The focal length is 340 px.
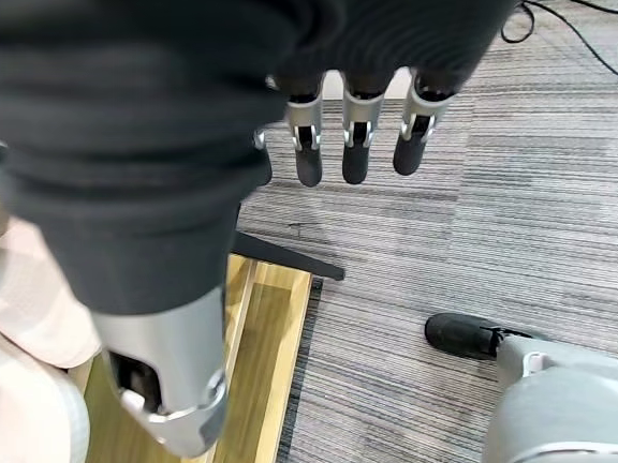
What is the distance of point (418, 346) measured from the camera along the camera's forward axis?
1.907ft

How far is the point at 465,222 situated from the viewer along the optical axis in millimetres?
604

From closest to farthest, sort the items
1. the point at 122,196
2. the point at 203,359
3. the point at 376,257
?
1. the point at 122,196
2. the point at 203,359
3. the point at 376,257

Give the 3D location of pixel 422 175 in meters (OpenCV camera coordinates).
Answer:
(0.211, -0.105, 0.648)

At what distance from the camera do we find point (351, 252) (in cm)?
66.1

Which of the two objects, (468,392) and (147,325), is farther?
(468,392)

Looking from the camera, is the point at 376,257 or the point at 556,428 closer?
the point at 556,428

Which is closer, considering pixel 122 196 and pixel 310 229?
pixel 122 196

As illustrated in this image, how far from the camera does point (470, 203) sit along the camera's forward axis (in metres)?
0.61

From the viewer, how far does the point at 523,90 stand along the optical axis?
2.040 feet

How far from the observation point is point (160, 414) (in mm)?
69

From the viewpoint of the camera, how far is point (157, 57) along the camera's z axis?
40mm

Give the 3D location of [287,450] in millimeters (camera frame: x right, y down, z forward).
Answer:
(-41, 412, 612)

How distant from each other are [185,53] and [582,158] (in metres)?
0.70

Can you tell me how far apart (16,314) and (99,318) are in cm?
25.4

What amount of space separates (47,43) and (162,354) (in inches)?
1.96

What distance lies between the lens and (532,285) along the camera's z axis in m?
0.55

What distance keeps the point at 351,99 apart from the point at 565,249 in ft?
1.82

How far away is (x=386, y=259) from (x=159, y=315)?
1.984 ft

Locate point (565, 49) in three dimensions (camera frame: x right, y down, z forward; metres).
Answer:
(0.440, -0.311, 0.611)

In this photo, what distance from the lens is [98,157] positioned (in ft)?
0.14

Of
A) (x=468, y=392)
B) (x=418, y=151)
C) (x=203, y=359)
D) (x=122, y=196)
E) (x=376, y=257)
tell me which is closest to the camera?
(x=122, y=196)

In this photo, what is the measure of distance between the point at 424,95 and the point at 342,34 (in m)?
0.08
